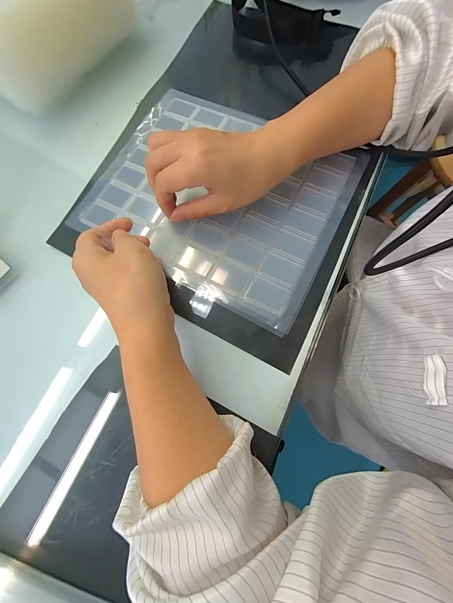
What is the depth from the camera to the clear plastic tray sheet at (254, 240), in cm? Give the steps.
Edge pixels: (114, 160), (324, 256)
Real span across the line of sight ≈ 26.9 cm
Span in the image = sqrt((324 - 114)^2 + (256 - 160)^2) = 231 px
Focal length ≈ 230 px
Distance = focal length * real span / span in the image = 230 * 26.9 / 231 = 26.8 cm
